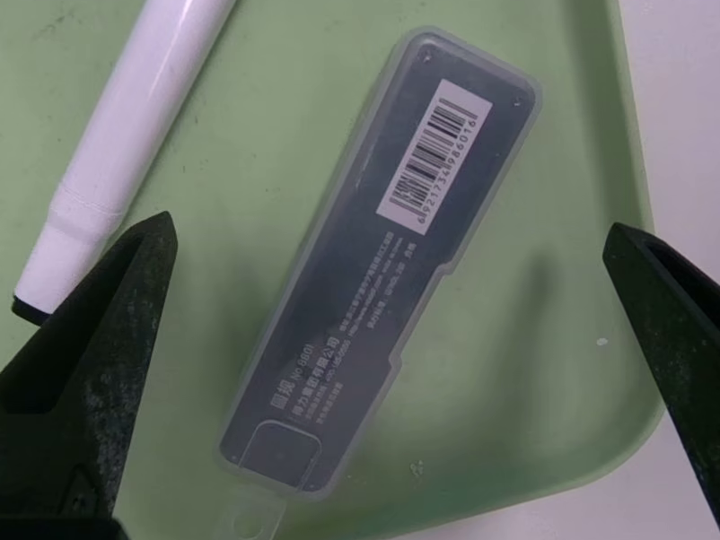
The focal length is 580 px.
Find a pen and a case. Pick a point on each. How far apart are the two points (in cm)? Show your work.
Pen: pixel (136, 100), depth ≈ 12.9 cm
Case: pixel (316, 334), depth ≈ 14.7 cm
Gap in the image plane ≈ 6.7 cm
Depth gap = 14.7 − 12.9 = 1.8 cm
Straight-line distance = √(gap in the image plane² + depth gap²) = √(6.7² + 1.8²) = 6.9 cm
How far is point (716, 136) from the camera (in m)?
0.149
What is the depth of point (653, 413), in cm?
16.6
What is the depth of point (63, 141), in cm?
14.7
